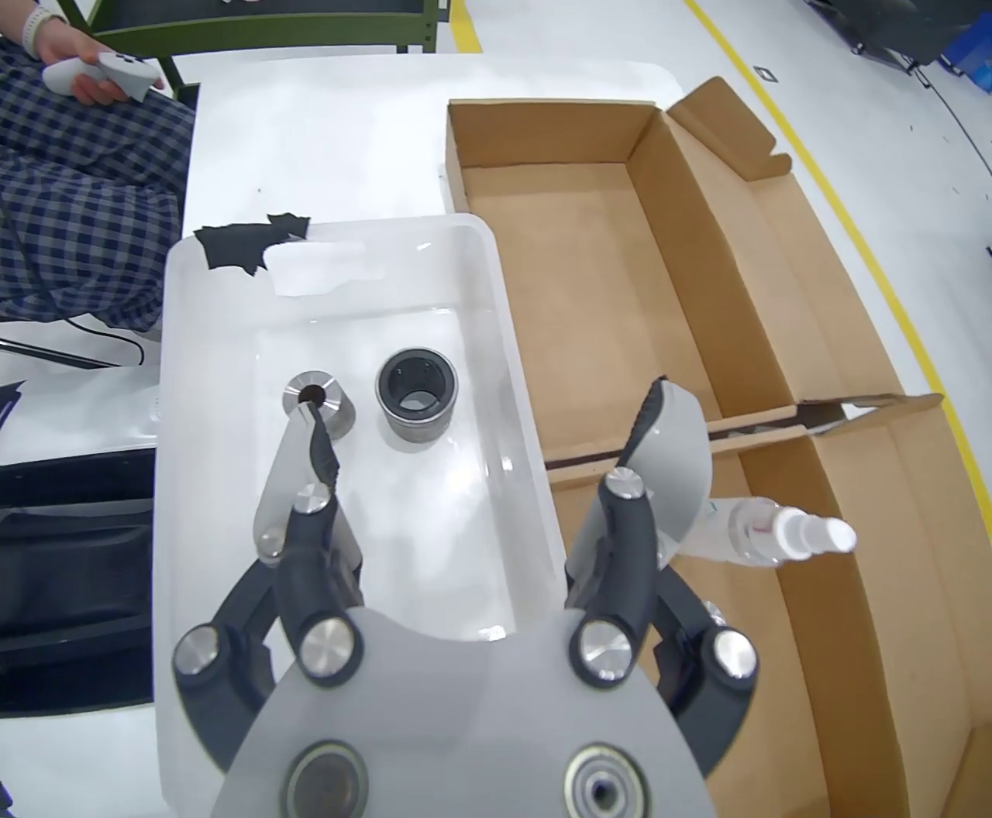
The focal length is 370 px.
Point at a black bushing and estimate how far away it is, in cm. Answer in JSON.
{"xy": [416, 387], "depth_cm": 26.8}
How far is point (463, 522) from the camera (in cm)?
27.9
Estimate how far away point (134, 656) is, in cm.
45.3
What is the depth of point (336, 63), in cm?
41.4
